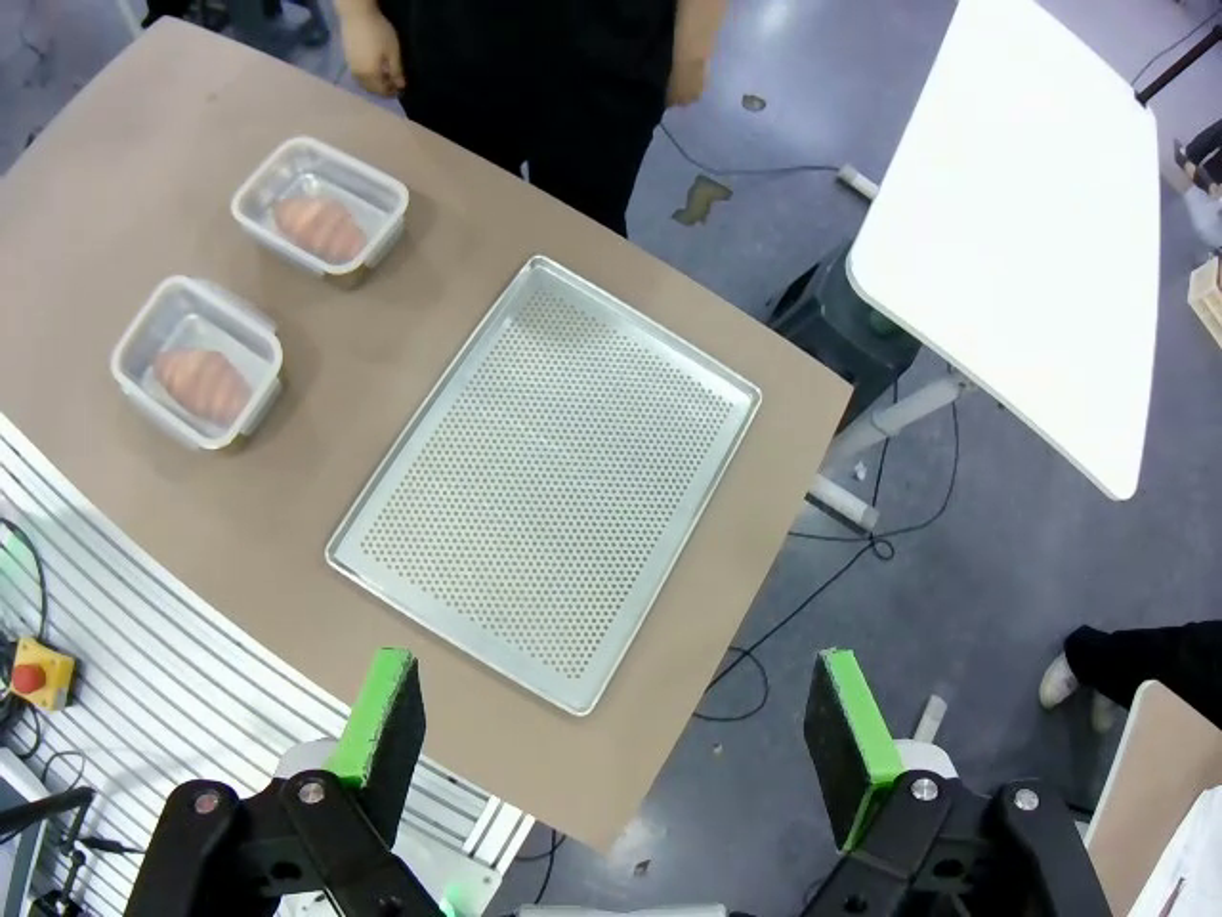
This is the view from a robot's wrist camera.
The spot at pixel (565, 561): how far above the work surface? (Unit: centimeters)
0.0 cm
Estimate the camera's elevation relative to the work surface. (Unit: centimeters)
69.4 cm
